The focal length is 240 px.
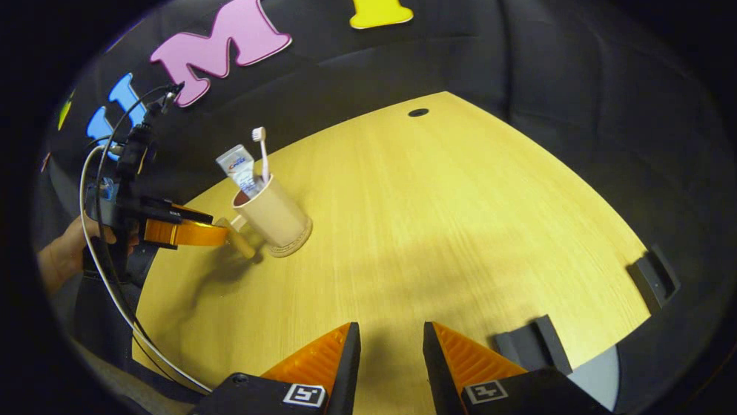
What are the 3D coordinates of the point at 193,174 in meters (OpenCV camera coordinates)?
(-0.610, -0.144, 0.659)

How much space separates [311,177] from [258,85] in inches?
13.83

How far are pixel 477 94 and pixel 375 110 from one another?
0.305 m

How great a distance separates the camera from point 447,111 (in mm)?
492

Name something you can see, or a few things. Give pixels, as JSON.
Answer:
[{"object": "white cable", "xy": [119, 306]}]

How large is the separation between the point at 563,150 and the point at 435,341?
598 millimetres

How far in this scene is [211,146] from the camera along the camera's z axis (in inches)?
23.93

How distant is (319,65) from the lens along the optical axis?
1.672ft

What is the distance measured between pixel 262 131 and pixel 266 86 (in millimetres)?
363

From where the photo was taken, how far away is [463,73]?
54.2 cm

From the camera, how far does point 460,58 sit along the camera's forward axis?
0.508 metres

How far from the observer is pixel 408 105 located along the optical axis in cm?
60.2

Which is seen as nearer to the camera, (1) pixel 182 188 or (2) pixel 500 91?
(2) pixel 500 91

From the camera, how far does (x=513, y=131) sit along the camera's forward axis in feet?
1.117

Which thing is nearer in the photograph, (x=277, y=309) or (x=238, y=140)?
(x=277, y=309)

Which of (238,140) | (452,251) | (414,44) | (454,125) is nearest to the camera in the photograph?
(452,251)

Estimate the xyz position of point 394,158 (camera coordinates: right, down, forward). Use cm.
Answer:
(4.5, -9.9, 41.3)

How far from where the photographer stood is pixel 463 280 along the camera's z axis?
19.8cm
